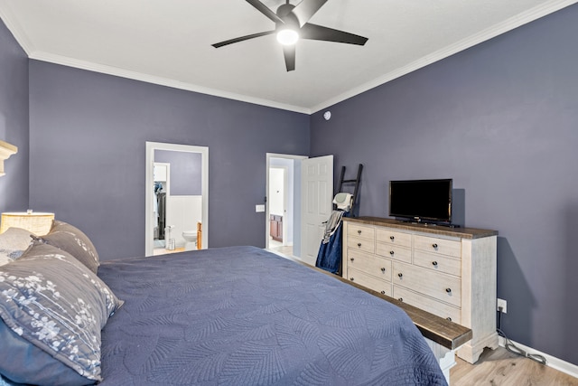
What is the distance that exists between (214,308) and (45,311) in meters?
0.62

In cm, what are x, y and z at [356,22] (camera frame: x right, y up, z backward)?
(60, 152, -246)

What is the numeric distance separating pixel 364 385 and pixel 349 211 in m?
3.05

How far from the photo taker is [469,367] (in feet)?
7.13

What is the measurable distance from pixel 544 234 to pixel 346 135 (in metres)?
2.65

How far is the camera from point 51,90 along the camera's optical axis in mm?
3146

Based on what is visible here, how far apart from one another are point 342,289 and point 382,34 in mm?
2415

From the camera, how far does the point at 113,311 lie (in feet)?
4.03

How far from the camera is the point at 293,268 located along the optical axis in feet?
6.44

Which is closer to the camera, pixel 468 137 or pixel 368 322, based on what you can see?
pixel 368 322

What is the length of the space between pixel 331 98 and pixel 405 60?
1.44m

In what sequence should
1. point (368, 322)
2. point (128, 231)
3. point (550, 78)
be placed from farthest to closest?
1. point (128, 231)
2. point (550, 78)
3. point (368, 322)

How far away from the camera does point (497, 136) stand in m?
2.53

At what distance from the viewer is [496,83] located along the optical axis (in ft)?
8.36

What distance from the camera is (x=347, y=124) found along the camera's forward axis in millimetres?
4254

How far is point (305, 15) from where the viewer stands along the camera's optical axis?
1938 millimetres

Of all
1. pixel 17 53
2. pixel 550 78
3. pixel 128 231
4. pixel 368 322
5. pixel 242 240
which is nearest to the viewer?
pixel 368 322

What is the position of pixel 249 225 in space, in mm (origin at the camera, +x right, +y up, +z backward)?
(-636, -526, -4469)

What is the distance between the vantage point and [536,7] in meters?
2.24

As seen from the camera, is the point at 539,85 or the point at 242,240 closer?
the point at 539,85

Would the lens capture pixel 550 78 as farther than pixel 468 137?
No

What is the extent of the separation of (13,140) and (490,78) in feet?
15.0

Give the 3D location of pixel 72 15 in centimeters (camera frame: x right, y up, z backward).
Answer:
(-188, 154, -240)
